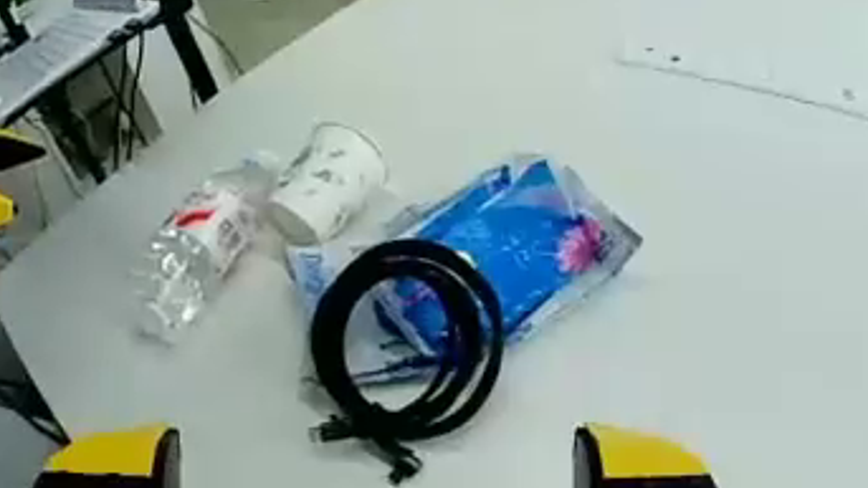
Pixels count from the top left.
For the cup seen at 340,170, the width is 5.9 centimeters.
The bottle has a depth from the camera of 37.3 centimeters.
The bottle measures 5.8 centimeters across.
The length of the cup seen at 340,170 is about 9.4 centimeters.
